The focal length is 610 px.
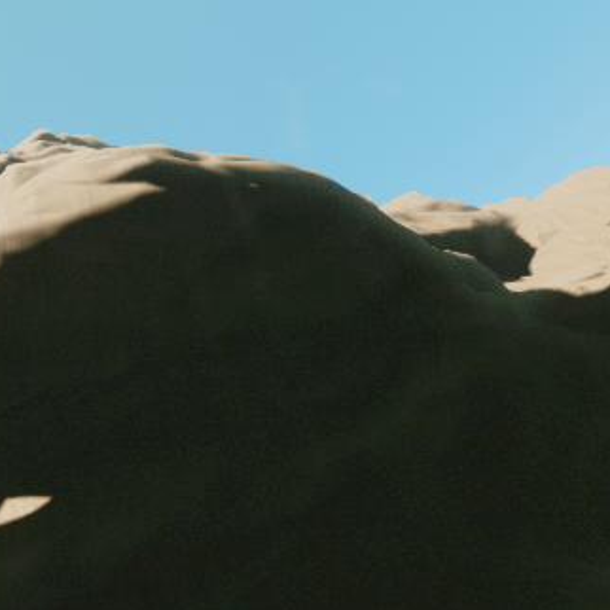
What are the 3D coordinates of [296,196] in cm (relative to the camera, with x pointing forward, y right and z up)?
(3270, -38, 610)

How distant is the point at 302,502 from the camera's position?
78.4 ft

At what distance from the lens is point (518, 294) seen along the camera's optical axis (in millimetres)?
40832

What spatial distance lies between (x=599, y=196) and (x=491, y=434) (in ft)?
138

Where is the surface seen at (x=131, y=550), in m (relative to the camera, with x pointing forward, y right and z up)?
(19.86, -5.20, -7.33)

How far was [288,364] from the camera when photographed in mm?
26583

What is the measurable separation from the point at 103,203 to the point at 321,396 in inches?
477

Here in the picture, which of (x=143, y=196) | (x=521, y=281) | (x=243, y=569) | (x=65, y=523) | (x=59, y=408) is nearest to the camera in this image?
(x=65, y=523)

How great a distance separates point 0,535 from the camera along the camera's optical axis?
1840 centimetres

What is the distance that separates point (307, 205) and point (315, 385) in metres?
10.9

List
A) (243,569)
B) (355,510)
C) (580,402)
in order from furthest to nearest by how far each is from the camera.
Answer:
(580,402) → (355,510) → (243,569)

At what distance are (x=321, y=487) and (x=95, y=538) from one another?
28.0 feet

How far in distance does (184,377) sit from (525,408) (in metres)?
17.1

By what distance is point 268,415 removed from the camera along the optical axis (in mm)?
24373

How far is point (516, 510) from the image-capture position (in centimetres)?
2551

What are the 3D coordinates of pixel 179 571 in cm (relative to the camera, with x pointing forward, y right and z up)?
(1942, -368, -780)

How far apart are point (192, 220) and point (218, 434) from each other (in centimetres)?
1040

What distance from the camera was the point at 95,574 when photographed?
19389 millimetres

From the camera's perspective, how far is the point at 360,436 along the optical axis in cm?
2631

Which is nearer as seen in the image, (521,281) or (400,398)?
(400,398)

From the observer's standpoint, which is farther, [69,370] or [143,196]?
[143,196]

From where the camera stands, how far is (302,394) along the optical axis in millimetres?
25815

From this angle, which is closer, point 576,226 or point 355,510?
point 355,510
